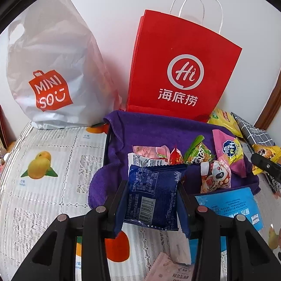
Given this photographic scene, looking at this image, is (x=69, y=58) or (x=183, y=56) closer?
(x=69, y=58)

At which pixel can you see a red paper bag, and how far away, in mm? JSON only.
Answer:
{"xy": [181, 69], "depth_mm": 243}

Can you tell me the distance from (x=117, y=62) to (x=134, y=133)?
212 millimetres

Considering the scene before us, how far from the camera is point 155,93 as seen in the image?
0.284 metres

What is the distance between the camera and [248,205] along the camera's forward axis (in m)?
0.136

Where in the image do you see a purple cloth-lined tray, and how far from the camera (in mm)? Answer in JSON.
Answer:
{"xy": [153, 127], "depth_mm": 320}

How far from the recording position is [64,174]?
20.1cm

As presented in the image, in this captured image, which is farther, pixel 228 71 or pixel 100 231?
pixel 228 71

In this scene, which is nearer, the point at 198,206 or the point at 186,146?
the point at 198,206

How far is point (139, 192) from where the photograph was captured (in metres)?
0.102

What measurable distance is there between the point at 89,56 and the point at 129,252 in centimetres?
31.6

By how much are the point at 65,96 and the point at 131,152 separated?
17.3 cm

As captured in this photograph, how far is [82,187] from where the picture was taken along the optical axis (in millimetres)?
190

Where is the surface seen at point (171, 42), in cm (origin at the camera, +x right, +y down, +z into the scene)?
(5.4, -19.3, 20.2)

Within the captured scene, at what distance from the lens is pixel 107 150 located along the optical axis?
0.216 m

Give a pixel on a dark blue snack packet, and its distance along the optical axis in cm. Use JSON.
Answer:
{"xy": [153, 194], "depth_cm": 9.9}

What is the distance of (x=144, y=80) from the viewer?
26.2 centimetres

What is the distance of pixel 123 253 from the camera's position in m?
0.128

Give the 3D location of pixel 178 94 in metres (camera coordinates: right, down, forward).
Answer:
(0.084, -0.106, 0.285)

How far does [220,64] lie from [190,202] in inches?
11.78

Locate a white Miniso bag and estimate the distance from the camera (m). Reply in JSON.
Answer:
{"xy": [49, 71], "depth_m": 0.169}
